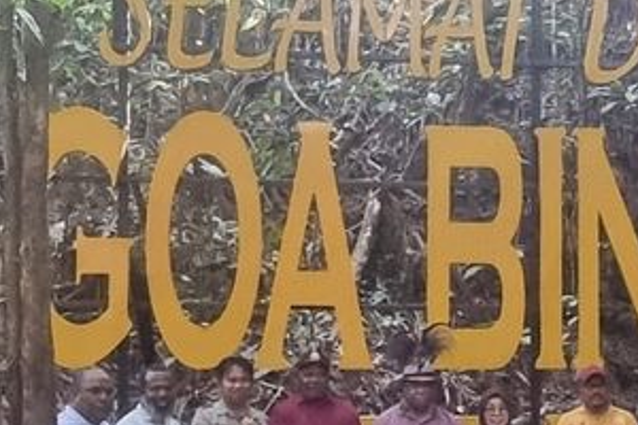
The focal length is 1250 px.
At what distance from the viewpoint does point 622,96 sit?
10158 mm

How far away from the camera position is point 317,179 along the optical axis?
7.34 m

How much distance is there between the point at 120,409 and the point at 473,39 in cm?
297

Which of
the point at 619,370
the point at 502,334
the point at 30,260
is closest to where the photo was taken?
the point at 30,260

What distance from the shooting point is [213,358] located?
716 centimetres

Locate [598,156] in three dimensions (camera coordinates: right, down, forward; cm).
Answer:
(166, -34, 736)

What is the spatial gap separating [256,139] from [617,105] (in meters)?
2.96

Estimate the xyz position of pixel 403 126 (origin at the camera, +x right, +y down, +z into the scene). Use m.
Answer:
(0.74, -0.75, 11.09)

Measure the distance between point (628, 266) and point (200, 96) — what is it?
4.96 meters

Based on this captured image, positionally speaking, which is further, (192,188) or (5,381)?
(192,188)

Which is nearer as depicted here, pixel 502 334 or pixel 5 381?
pixel 5 381

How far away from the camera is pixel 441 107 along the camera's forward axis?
34.4ft

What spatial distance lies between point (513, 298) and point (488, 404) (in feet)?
3.03

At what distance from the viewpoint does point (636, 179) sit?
34.0 feet

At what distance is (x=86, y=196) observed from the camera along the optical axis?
11.5 meters

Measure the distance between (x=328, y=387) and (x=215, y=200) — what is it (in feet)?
15.9

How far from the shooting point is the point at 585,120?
33.3 feet

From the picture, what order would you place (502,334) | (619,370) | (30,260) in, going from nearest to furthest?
1. (30,260)
2. (502,334)
3. (619,370)

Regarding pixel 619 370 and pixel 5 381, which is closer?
pixel 5 381

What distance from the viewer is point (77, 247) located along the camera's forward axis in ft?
23.9

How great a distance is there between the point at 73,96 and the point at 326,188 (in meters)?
5.30

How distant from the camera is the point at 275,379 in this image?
10147mm

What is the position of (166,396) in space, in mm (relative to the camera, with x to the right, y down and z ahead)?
(-720, 881, 6060)
